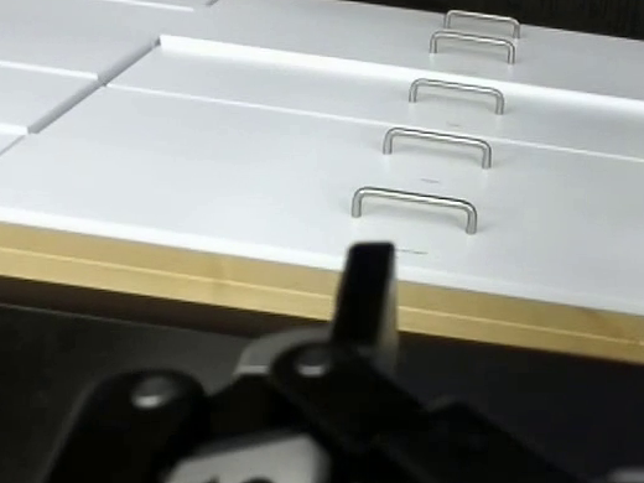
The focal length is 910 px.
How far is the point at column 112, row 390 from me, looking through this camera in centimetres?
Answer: 11.4
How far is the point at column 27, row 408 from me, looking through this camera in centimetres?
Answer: 77.3
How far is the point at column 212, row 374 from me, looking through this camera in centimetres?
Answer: 71.4
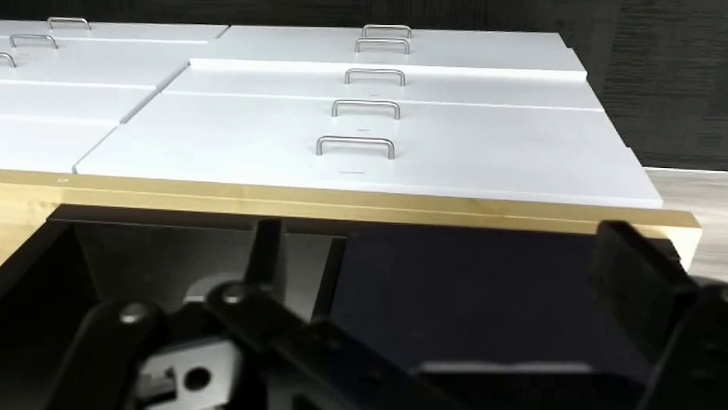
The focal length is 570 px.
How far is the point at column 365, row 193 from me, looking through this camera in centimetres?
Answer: 71.8
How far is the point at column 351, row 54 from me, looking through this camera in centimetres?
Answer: 116.6
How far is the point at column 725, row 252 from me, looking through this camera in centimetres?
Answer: 171.4
